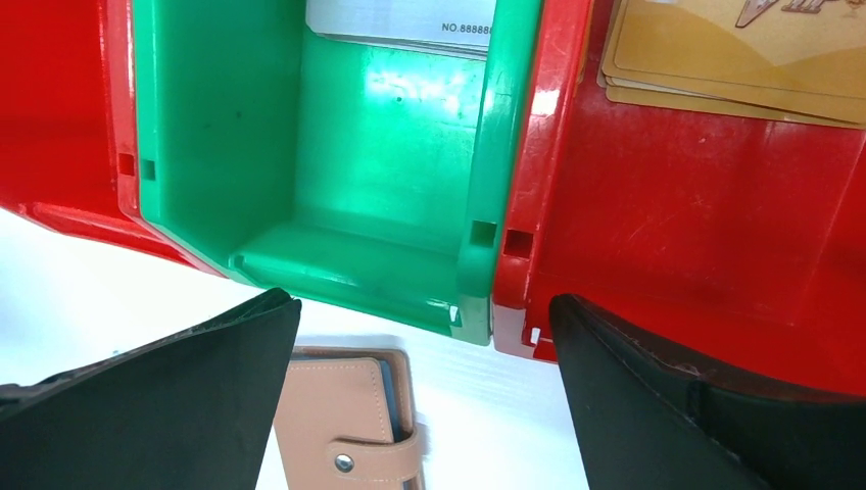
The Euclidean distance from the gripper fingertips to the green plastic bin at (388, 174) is 3 inches.
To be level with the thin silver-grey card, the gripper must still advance 4 inches.
